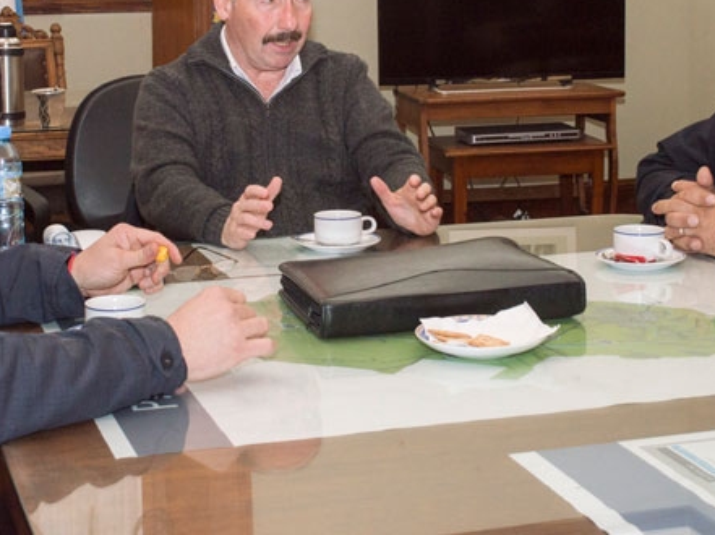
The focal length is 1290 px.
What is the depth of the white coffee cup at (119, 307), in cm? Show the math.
Edges: (84, 307), (146, 303)
Physical size: about 8.5 cm
Apparent size = sqrt((146 - 84)^2 + (307 - 303)^2) = 62 px
Distance = focal length * physical size / apparent size = 1290 * 8.5 / 62 = 176.9 cm
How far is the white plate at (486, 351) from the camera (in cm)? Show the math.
Edges: (414, 332), (556, 332)
Physical size: about 17.2 cm
Apparent size = 556 - 414 = 142 px
Distance = focal length * physical size / apparent size = 1290 * 17.2 / 142 = 156.3 cm
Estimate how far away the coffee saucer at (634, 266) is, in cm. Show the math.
Edges: (596, 255), (685, 259)
Physical size: about 14.1 cm
Apparent size = sqrt((685 - 596)^2 + (259 - 255)^2) = 89 px
Distance = focal length * physical size / apparent size = 1290 * 14.1 / 89 = 204.4 cm
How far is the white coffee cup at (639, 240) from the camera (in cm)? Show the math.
Edges: (612, 242), (673, 246)
Physical size: about 9.9 cm
Apparent size = sqrt((673 - 612)^2 + (246 - 242)^2) = 61 px
Distance = focal length * physical size / apparent size = 1290 * 9.9 / 61 = 209.4 cm
